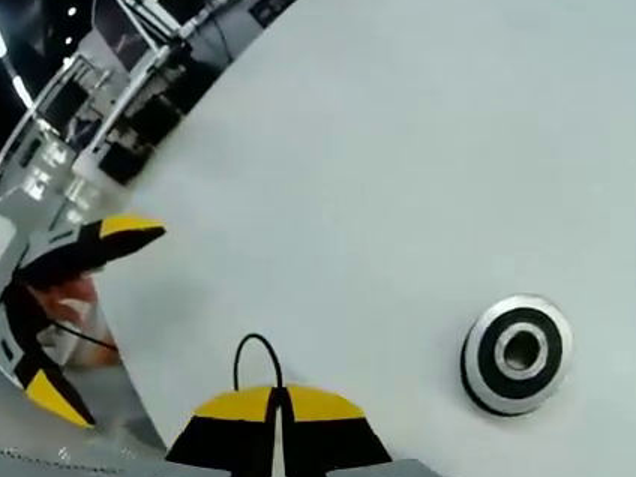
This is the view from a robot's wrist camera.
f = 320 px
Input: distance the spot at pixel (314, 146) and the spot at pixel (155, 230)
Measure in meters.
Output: about 0.133m
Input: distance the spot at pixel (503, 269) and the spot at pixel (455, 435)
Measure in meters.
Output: about 0.071m
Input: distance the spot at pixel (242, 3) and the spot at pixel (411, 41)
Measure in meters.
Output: about 1.909m
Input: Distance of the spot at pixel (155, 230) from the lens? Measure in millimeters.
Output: about 185mm
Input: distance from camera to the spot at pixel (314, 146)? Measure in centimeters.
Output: about 23.8cm
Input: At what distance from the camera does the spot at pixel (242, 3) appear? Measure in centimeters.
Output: about 154.7cm
